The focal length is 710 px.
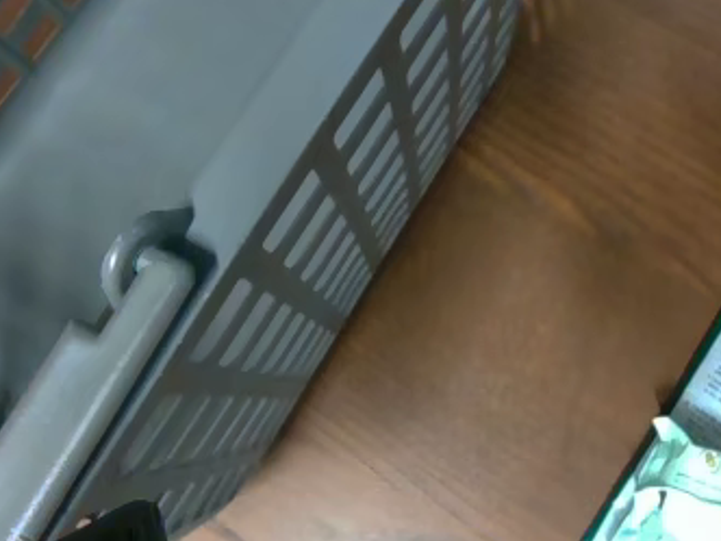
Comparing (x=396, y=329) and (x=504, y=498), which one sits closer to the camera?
(x=504, y=498)

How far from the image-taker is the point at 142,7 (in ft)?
1.465

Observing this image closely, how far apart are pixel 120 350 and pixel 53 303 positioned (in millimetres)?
304

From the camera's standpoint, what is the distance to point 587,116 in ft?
1.353

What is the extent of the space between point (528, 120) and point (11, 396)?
1.067 ft

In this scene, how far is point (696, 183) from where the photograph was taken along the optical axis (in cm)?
39.0

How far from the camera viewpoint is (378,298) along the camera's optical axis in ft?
1.349

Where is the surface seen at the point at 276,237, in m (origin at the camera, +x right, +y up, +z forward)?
(-0.022, 0.009, 0.200)

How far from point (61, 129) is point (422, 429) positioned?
266 mm

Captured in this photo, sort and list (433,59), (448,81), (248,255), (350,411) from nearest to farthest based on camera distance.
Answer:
(248,255)
(433,59)
(448,81)
(350,411)

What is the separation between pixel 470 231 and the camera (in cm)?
41.0

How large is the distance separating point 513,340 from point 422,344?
52 millimetres

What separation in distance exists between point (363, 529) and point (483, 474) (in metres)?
0.071

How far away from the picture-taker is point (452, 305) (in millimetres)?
402

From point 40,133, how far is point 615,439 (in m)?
0.367

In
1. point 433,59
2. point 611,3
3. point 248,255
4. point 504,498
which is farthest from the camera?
point 611,3

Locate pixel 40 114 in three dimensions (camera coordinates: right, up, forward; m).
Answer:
(-0.178, 0.088, 0.440)

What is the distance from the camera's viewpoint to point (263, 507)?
0.397 m

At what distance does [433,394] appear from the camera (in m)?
0.393

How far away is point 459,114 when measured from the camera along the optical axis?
1.111 ft

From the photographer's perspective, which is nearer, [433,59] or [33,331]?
[433,59]

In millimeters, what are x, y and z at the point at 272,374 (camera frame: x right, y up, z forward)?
(-33, -41, 285)
